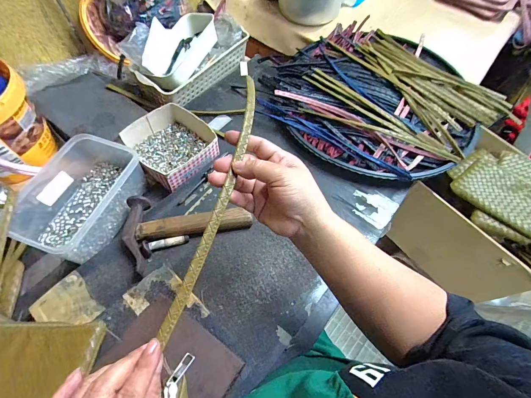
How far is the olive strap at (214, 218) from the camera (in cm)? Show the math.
Edge pixels: (254, 87), (165, 346)
Actual span ≈ 27.0 cm
Span in the image = √((254 - 165)² + (346 - 87)²) = 274 px
Focal length ≈ 280 px
Distance from the camera = focal length · actual span / span in the image = 280 · 27.0 / 274 = 27.6 cm
